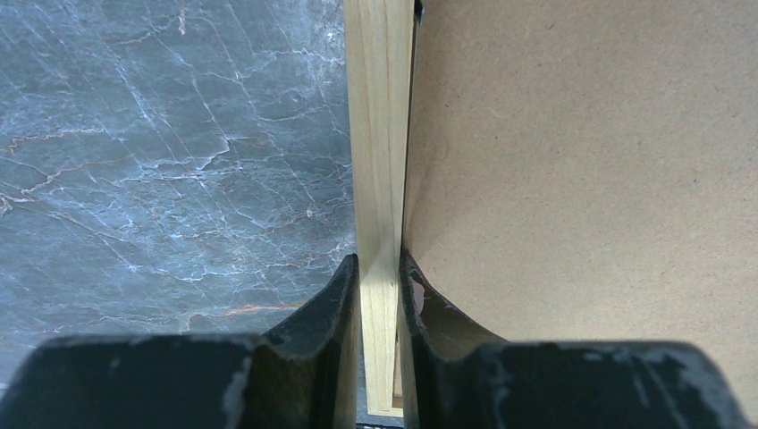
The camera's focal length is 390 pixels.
Input: Can you tell how far the wooden strip located at (372,84) is from the camera?
Output: 10.2 cm
Input: Do you know how far the fingertips are from the brown board located at (583,189)?
Output: 7.5 cm
